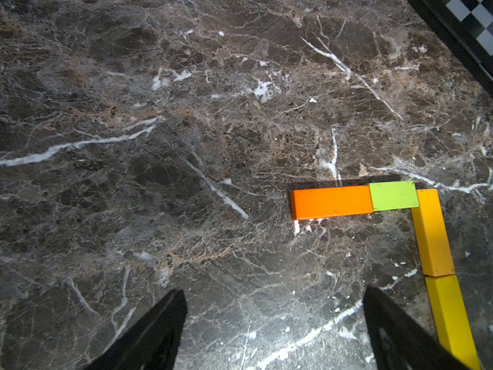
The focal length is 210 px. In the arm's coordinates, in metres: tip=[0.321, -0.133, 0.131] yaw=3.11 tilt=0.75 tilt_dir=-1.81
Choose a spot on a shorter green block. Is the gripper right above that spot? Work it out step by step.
Shorter green block: pixel (394, 194)
Going straight down, the gripper lands at: (249, 265)
Offset right in the image ≈ 0.163 m
Offset up in the image ≈ 0.069 m
Image right, in the arm's axes = (cos(yaw), sin(yaw)) = (cos(3.11), sin(3.11)) = (-1.000, 0.032)
Image up, in the arm's axes = (-sin(yaw), cos(yaw)) = (-0.032, -1.000)
Move = offset right × image right + offset up × image up = 0.163 × (-1.000, 0.032) + 0.069 × (-0.032, -1.000) = (-0.165, -0.064) m
New position = tip + move = (0.321, -0.133) + (-0.165, -0.064) = (0.156, -0.197) m
Length of the move = √((-0.165)² + (-0.064)²) = 0.177 m
Lined up (within 0.02 m)? 0.177 ≥ 0.02, so no
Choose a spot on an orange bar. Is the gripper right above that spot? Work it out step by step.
Orange bar: pixel (329, 202)
Going straight down, the gripper lands at: (249, 265)
Offset right in the image ≈ 0.082 m
Offset up in the image ≈ 0.059 m
Image right, in the arm's axes = (cos(yaw), sin(yaw)) = (cos(3.11), sin(3.11)) = (-1.000, 0.032)
Image up, in the arm's axes = (-sin(yaw), cos(yaw)) = (-0.032, -1.000)
Move = offset right × image right + offset up × image up = 0.082 × (-1.000, 0.032) + 0.059 × (-0.032, -1.000) = (-0.084, -0.056) m
New position = tip + move = (0.321, -0.133) + (-0.084, -0.056) = (0.237, -0.189) m
Length of the move = √((-0.084)² + (-0.056)²) = 0.101 m
Lined up (within 0.02 m)? 0.101 ≥ 0.02, so no
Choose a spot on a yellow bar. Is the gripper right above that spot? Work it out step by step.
Yellow bar: pixel (452, 324)
Going straight down, the gripper lands at: (249, 265)
Offset right in the image ≈ 0.215 m
Offset up in the image ≈ -0.057 m
Image right, in the arm's axes = (cos(yaw), sin(yaw)) = (cos(3.11), sin(3.11)) = (-1.000, 0.032)
Image up, in the arm's axes = (-sin(yaw), cos(yaw)) = (-0.032, -1.000)
Move = offset right × image right + offset up × image up = 0.215 × (-1.000, 0.032) + (-0.057) × (-0.032, -1.000) = (-0.213, 0.064) m
New position = tip + move = (0.321, -0.133) + (-0.213, 0.064) = (0.108, -0.069) m
Length of the move = √((-0.213)² + 0.064²) = 0.222 m
Lined up (within 0.02 m)? 0.222 ≥ 0.02, so no
